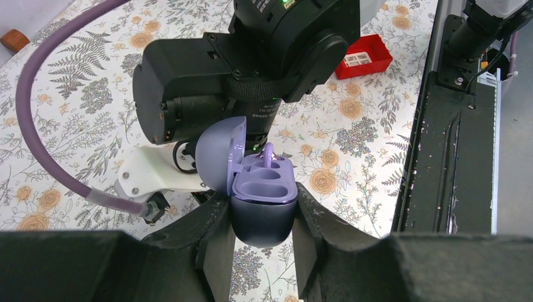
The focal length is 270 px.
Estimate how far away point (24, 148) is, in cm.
41.0
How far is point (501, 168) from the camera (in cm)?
43.3
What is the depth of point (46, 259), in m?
0.032
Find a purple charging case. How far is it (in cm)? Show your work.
Position in the image: (254, 177)
Endpoints: (217, 123), (287, 237)
Apparent size = sqrt((287 - 217)^2 + (237 - 123)^2) = 134 px
True size: about 5.9 cm
Depth = focal length * true size / apparent size = 270 * 5.9 / 134 = 11.9 cm
